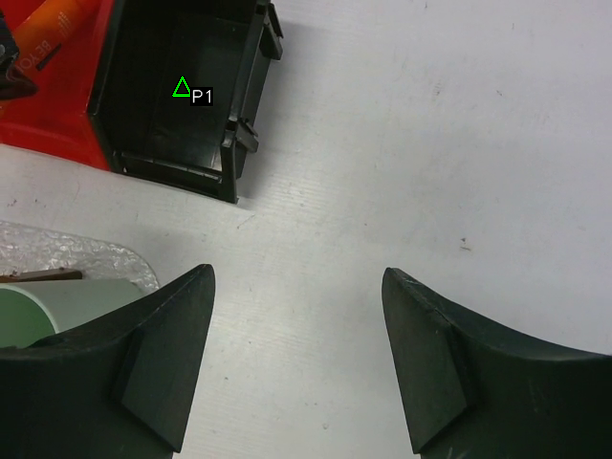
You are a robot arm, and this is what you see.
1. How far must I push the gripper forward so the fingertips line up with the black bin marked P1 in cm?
Around 25.7 cm
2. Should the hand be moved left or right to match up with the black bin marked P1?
Left
